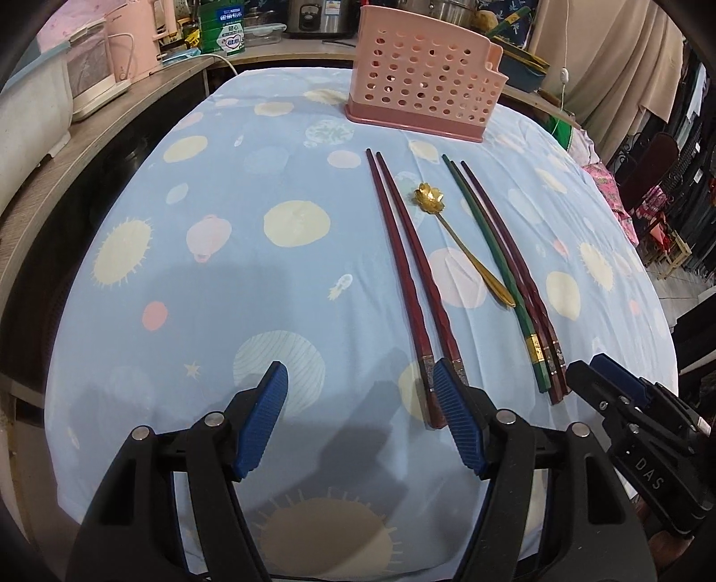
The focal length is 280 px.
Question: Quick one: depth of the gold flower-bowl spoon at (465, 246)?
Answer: 0.193 metres.

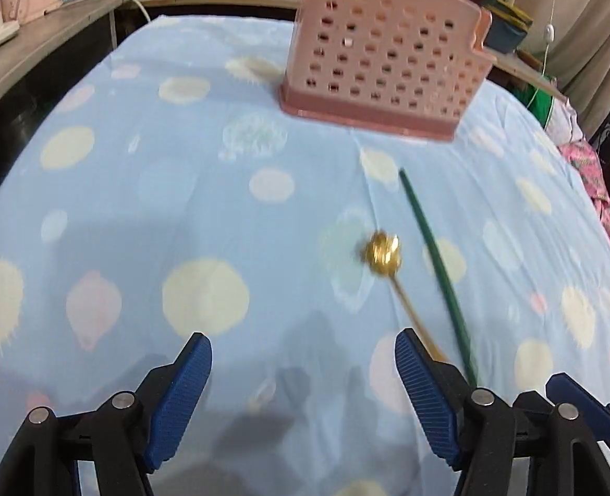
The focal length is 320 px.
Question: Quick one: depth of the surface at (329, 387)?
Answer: 0.148 metres.

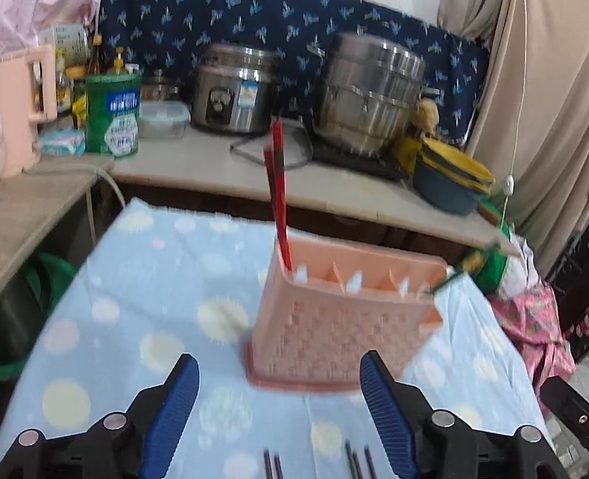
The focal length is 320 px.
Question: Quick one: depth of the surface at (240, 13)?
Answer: 0.870 metres.

